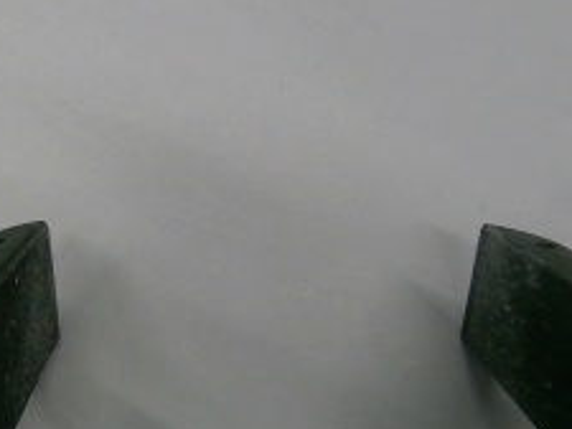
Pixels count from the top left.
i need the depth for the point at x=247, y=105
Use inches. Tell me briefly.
The range from the camera to the point at x=247, y=105 is 5.0 inches.
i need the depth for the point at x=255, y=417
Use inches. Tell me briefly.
The range from the camera to the point at x=255, y=417 is 3.7 inches.
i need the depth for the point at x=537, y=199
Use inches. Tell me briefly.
The range from the camera to the point at x=537, y=199 is 4.9 inches.
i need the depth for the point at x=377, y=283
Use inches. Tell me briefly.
The range from the camera to the point at x=377, y=283 is 4.3 inches.
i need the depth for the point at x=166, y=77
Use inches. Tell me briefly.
The range from the camera to the point at x=166, y=77 is 5.1 inches.
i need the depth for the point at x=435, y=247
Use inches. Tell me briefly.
The range from the camera to the point at x=435, y=247 is 4.6 inches.
